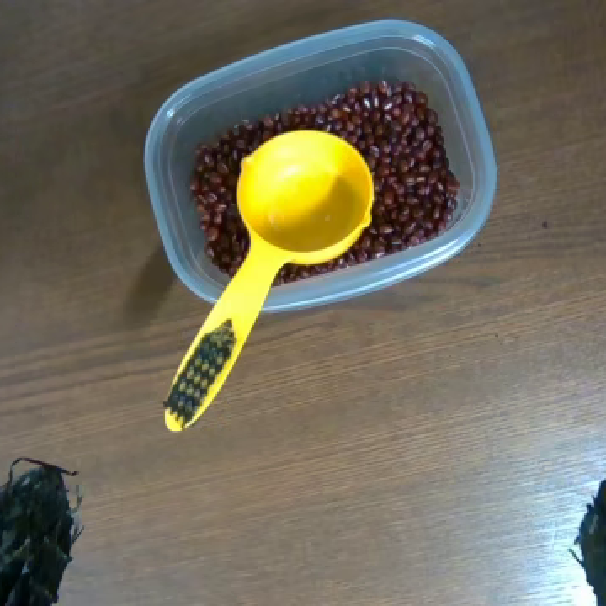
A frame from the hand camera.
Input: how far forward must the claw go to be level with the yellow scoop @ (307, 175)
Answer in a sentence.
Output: The gripper's remaining advance to be level with the yellow scoop @ (307, 175) is 0.20 m.
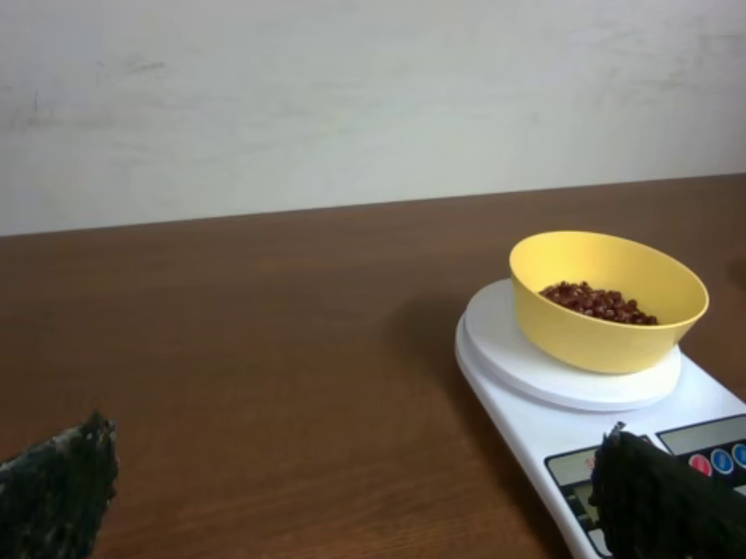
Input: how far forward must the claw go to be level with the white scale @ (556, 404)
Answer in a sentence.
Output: The gripper's remaining advance to be level with the white scale @ (556, 404) is 0.17 m.
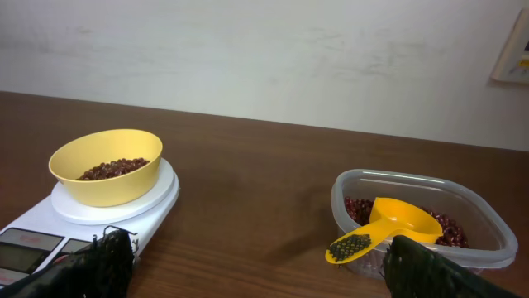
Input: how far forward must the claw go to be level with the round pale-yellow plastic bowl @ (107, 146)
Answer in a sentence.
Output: The gripper's remaining advance to be level with the round pale-yellow plastic bowl @ (107, 146) is 0.26 m.
